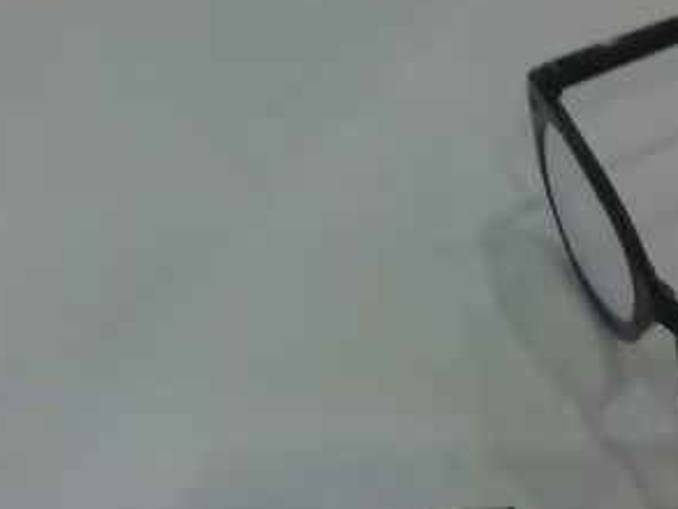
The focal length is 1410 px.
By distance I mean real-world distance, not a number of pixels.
The direct distance between the spot at <343, 33> and the spot at <653, 352> works out to 0.151 m.
In camera coordinates, the spot at <653, 447> has a depth of 0.330 m.
In the comparison between the spot at <343, 33> and the spot at <98, 452>, the closer to the camera is the spot at <98, 452>.
Of the spot at <653, 352> and the spot at <234, 227>, the one sitting further away is the spot at <234, 227>.
The segment joining the spot at <385, 431> and the spot at <149, 387> has a length of 0.066 m.
